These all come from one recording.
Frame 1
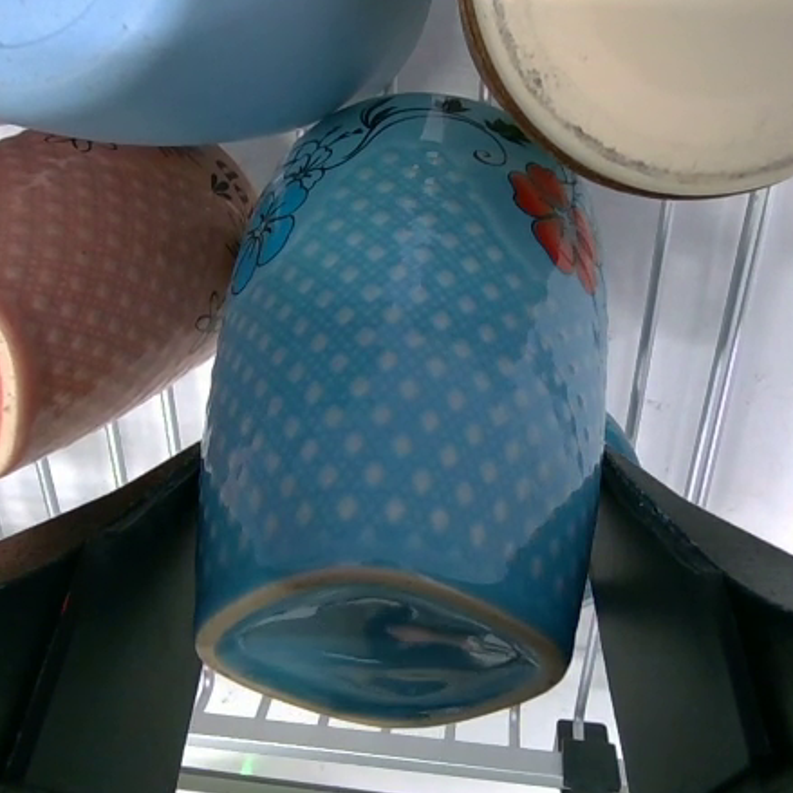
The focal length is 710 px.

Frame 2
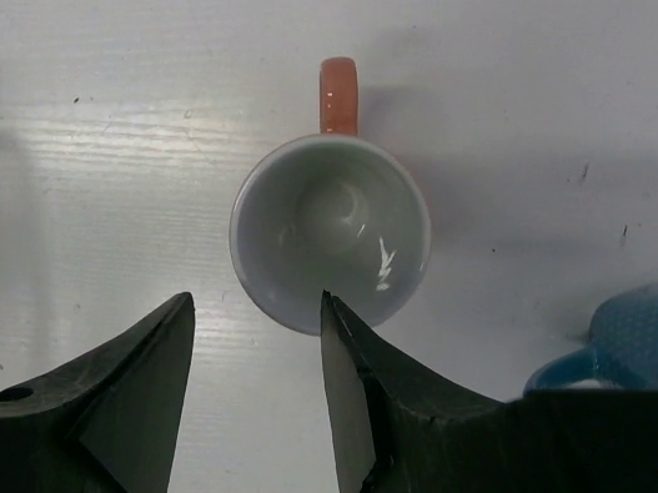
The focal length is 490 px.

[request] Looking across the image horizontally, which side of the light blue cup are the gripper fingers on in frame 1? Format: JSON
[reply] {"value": "right"}
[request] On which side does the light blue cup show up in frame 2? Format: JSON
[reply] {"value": "right"}
